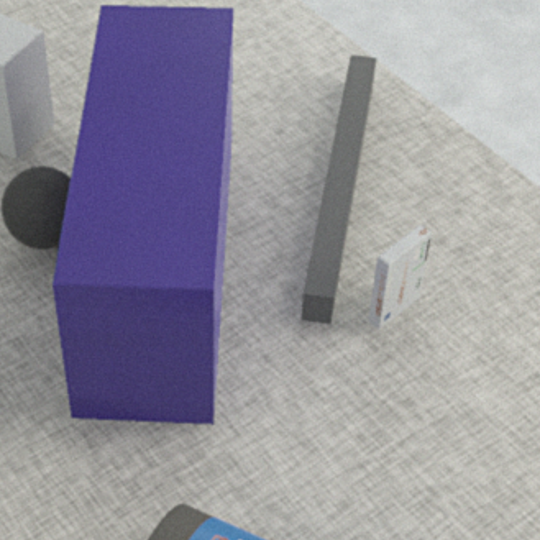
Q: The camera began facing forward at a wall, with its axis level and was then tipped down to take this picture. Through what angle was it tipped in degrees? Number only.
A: 47
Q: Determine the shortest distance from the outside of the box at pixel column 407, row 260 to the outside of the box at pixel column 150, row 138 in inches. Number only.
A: 3.0
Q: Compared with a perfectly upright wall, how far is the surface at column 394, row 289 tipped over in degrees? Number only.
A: 0
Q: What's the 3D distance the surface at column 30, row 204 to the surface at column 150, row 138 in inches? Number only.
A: 3.6
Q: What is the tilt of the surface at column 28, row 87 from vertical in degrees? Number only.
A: 0
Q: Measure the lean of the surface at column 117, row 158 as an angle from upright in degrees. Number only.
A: 90
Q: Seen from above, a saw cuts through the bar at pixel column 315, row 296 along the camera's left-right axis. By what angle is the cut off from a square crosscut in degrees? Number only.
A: 7
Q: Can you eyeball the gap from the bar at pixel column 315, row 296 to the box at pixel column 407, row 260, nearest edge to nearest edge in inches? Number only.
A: 0.7
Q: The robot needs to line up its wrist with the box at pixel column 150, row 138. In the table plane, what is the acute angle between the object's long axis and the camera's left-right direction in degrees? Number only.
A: 89
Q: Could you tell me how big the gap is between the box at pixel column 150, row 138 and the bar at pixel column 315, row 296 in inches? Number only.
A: 1.7
